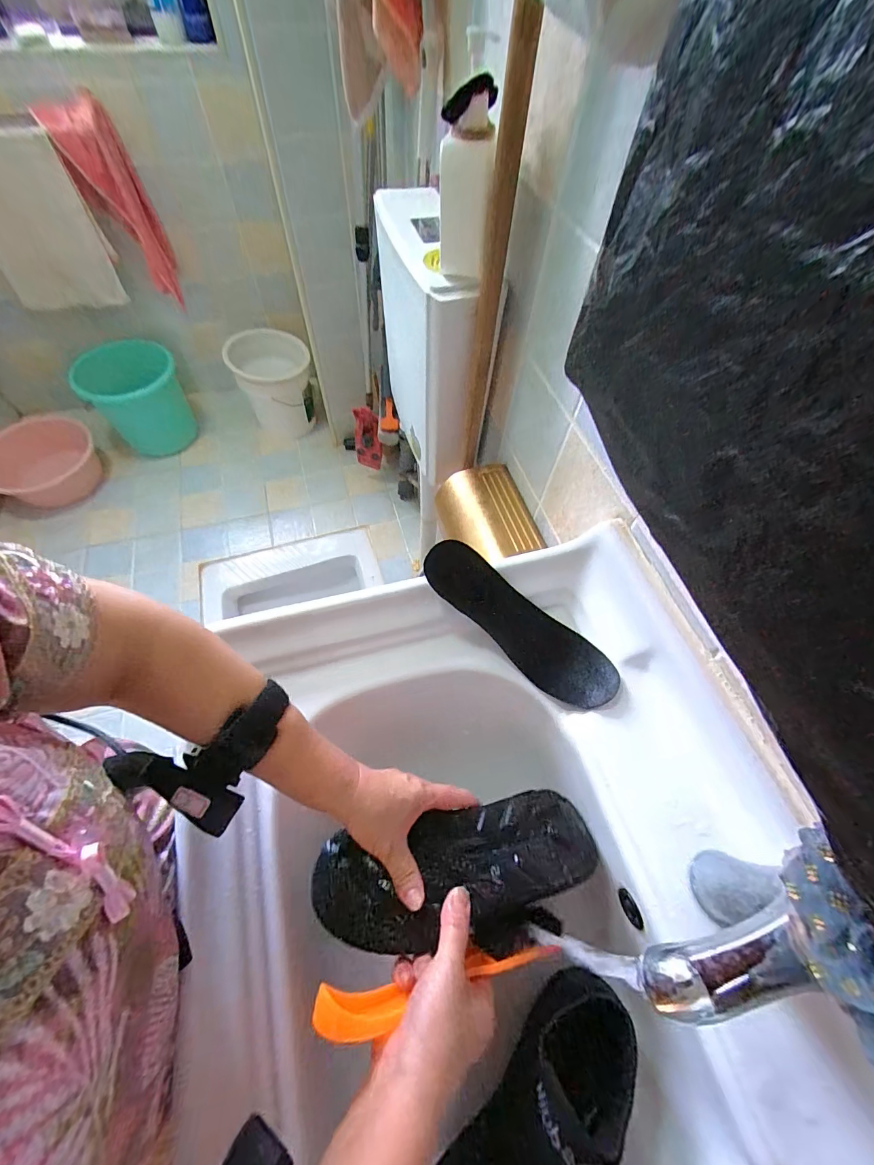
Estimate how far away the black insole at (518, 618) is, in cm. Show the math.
Edges: (426, 555), (611, 702)
Real span ≈ 24.9 cm
Span in pixels = √((611 − 426)² + (702 − 555)²) = 236 px
Focal length ≈ 420 px
Distance from the camera = focal length × real span / span in pixels = 420 × 24.9 / 236 = 44.3 cm
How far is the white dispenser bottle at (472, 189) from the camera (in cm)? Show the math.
Edges: (473, 75), (464, 279)
Real span ≈ 25.1 cm
Span in pixels = √((473 − 464)² + (279 − 75)²) = 204 px
Distance from the camera = focal length × real span / span in pixels = 420 × 25.1 / 204 = 51.7 cm
